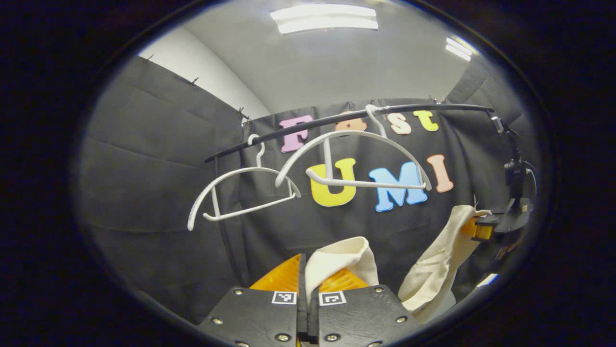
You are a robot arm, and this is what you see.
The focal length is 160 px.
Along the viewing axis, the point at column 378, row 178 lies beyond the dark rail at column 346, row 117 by 54.8 cm.
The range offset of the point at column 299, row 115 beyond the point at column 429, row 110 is 96.7 cm.
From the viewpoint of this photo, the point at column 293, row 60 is 157.7 cm away.
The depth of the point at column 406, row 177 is 78.8 cm.
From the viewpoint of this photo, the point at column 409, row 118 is 89.2 cm away.
